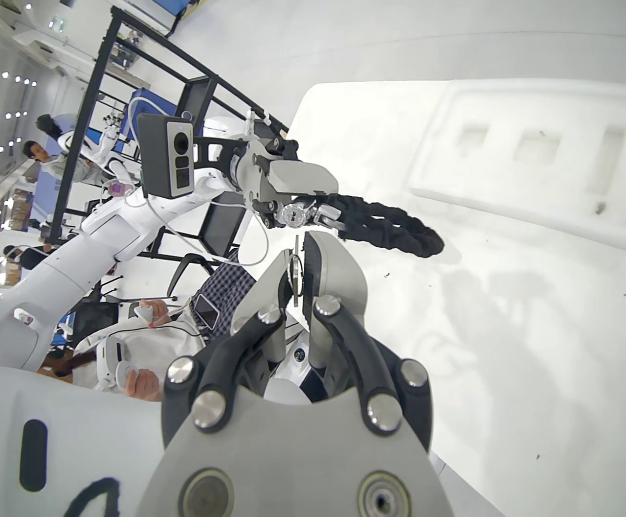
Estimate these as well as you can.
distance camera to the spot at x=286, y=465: 4.9cm
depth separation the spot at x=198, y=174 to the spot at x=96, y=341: 47.2cm
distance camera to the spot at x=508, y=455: 29.6cm
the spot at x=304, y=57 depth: 169.2cm
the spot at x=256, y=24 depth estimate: 227.7cm
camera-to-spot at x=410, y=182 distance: 41.7cm
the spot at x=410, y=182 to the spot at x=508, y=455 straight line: 45.1cm
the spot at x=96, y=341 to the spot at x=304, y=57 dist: 211.7cm
